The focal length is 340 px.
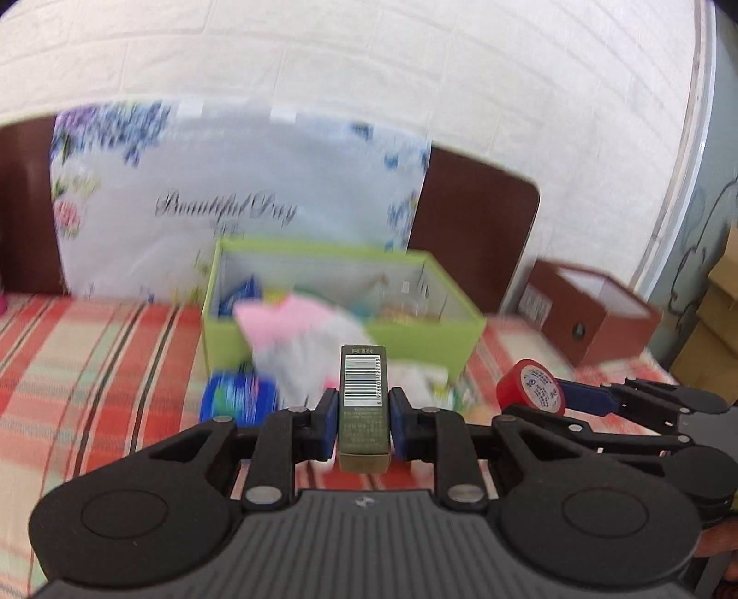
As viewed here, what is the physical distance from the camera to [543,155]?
451mm

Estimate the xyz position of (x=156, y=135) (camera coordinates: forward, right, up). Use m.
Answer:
(0.290, -0.229, 0.195)

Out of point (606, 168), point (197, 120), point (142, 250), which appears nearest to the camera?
point (197, 120)

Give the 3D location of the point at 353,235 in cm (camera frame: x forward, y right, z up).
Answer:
(42.5, -1.4, 9.6)

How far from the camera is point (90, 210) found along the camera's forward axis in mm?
304

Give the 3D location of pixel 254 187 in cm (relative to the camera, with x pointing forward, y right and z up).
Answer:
(35.9, -12.4, 14.2)

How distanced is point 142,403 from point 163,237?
0.204 meters

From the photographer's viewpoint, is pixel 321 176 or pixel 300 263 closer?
pixel 321 176

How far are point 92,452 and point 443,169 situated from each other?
492 mm

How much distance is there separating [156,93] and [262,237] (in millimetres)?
229

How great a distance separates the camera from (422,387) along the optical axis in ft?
0.875

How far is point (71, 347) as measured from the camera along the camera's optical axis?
278mm

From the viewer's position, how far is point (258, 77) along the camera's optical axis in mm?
309

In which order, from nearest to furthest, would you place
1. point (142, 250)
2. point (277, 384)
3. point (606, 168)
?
point (277, 384)
point (142, 250)
point (606, 168)

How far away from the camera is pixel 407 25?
30.7 centimetres

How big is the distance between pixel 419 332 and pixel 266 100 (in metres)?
0.308

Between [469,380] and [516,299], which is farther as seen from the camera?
[516,299]

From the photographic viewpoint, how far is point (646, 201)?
0.565 meters

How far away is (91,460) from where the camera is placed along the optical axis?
0.195 metres

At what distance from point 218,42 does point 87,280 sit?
34.5 centimetres

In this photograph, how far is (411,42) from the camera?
0.322 metres

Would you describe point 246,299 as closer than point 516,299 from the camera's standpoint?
Yes

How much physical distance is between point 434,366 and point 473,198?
244 millimetres
